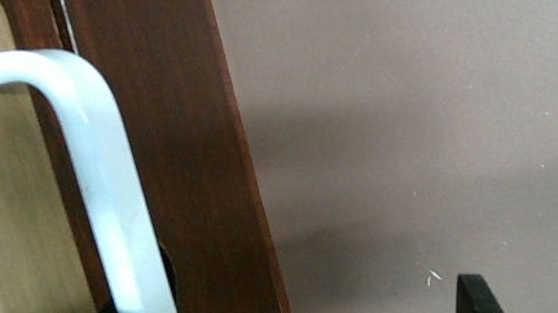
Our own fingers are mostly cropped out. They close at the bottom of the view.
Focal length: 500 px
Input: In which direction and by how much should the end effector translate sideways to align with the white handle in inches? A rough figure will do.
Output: Probably 2 inches left.
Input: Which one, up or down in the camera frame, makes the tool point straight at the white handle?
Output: Up, in the camera frame.
